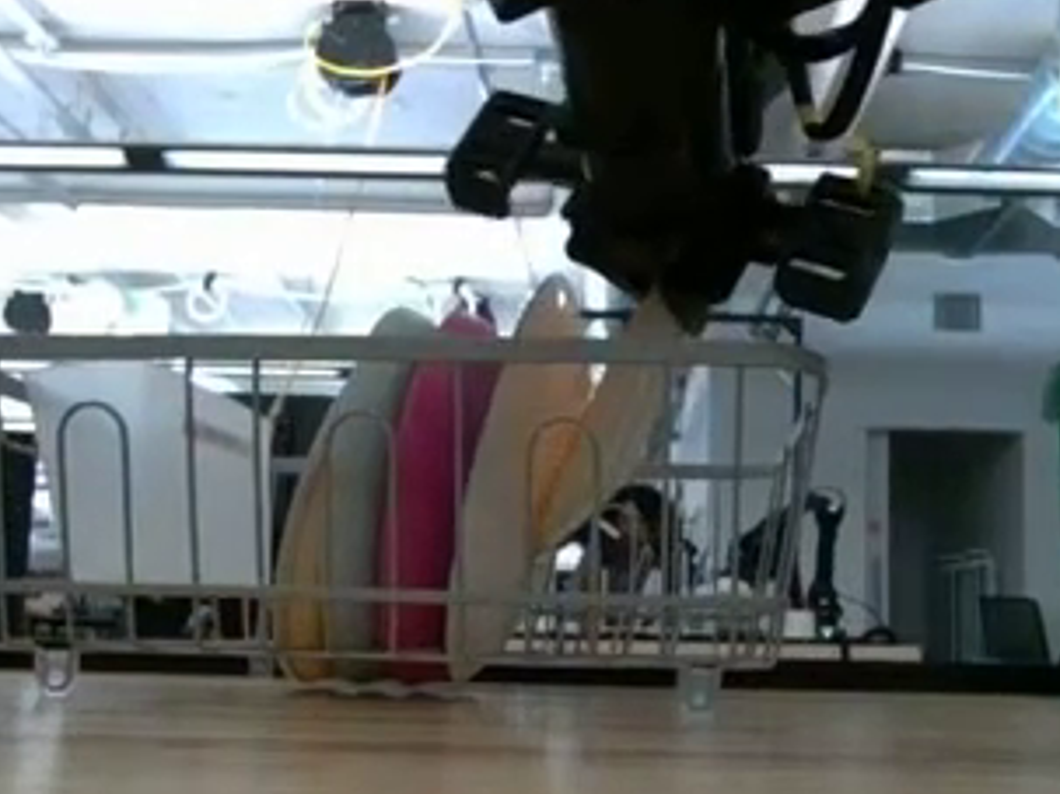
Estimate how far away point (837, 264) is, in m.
0.410
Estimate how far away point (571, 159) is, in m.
0.460
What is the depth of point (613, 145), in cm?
39.8
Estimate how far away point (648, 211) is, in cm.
42.5
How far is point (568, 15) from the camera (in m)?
0.353
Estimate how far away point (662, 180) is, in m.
0.409
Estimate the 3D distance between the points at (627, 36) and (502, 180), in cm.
11.7
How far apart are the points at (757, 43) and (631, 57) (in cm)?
8.9
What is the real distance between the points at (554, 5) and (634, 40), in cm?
2.8
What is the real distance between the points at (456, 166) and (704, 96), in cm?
12.4
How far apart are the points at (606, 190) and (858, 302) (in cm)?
10.2
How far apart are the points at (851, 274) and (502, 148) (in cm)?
15.3
